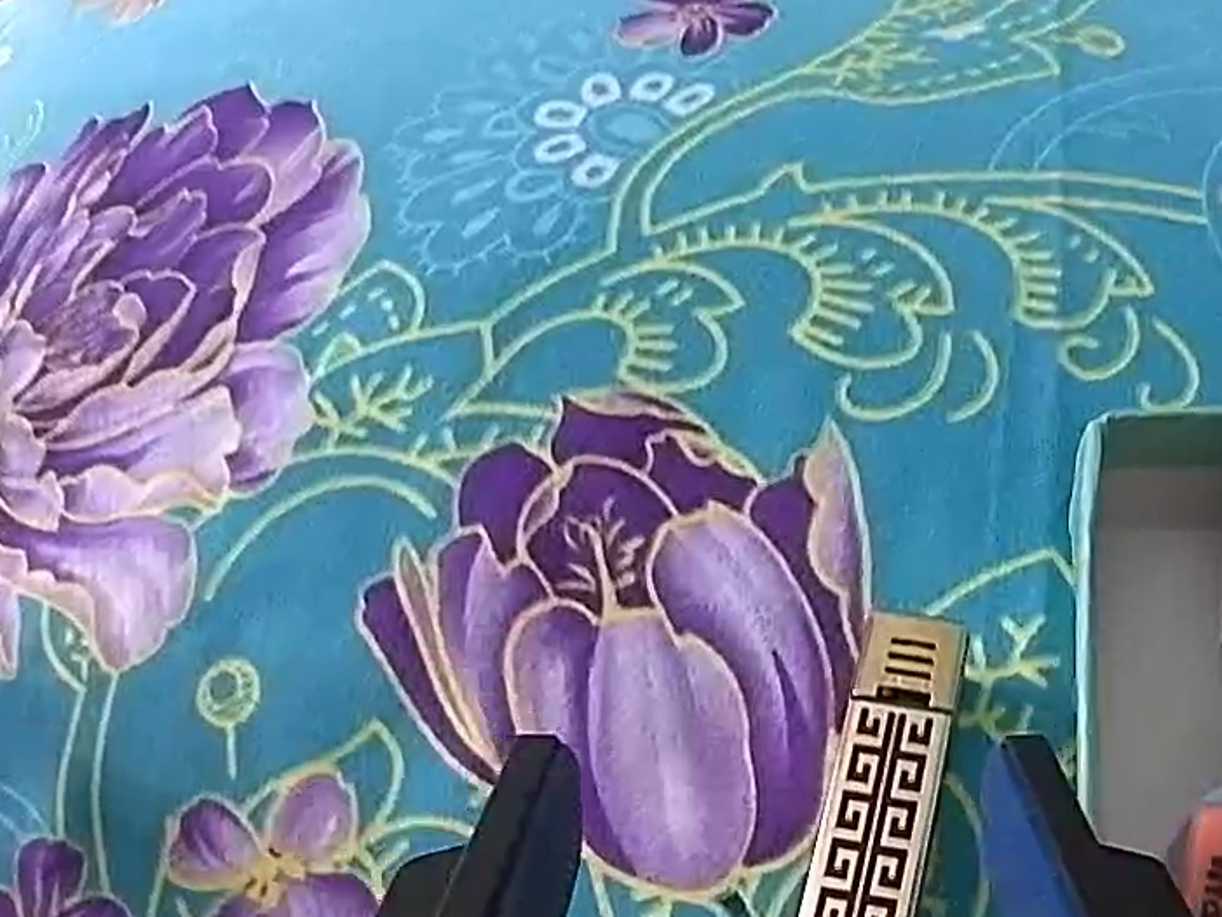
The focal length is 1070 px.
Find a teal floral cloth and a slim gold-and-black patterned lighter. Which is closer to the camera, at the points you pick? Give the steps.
Teal floral cloth: pixel (335, 365), depth ≈ 22.0 cm
Slim gold-and-black patterned lighter: pixel (867, 860), depth ≈ 13.9 cm
Depths: 13.9 < 22.0
Answer: slim gold-and-black patterned lighter
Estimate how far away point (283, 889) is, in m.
0.156
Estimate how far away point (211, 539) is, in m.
0.197
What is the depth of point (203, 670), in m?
0.180
